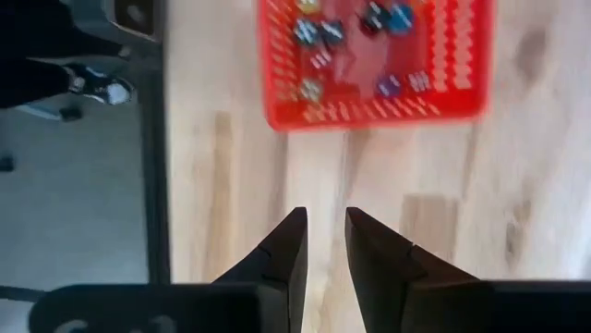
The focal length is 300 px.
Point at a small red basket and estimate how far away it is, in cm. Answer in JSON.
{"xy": [440, 55], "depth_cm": 18.2}
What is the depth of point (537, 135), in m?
0.203
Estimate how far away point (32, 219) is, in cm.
126.4
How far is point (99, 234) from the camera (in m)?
1.231
